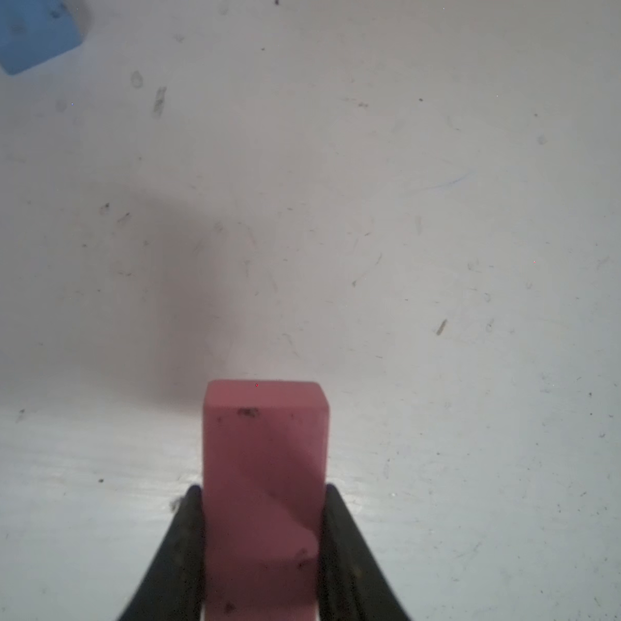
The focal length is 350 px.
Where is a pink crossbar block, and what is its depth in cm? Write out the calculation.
Location: (264, 419)
Edge pixels: (203, 500), (324, 500)
Size in pixels = 324 - 203 = 121 px
Real size: about 2.8 cm
Distance from the camera = focal length * real size / size in pixels = 350 * 2.8 / 121 = 8.1 cm
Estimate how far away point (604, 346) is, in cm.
19.4
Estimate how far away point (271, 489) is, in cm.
7.9
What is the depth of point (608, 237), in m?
0.19
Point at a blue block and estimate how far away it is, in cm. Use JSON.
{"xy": [29, 31], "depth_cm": 11.3}
